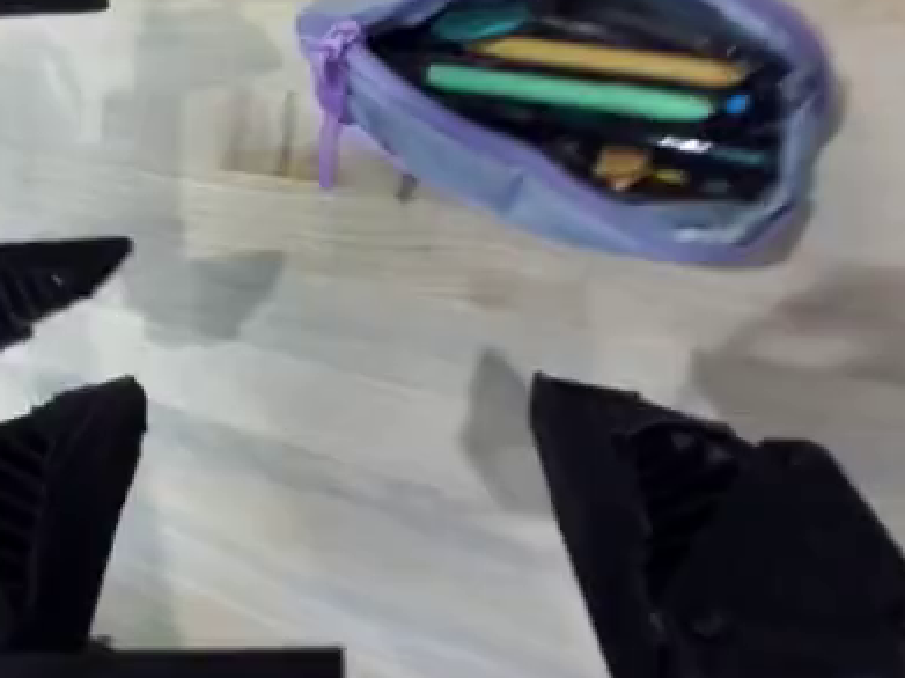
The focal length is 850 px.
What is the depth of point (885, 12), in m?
0.322
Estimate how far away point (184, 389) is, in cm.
47.7
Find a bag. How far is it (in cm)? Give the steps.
Position in the image: (466, 158)
Edge pixels: (300, 22), (824, 139)
Size in the image = sqrt((824 - 300)**2 + (139 - 22)**2) = 537 px
Physical size ~ 20.3 cm
Distance from the camera = focal length * physical size / size in the image = 850 * 20.3 / 537 = 32.1 cm
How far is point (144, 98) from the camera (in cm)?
49.2
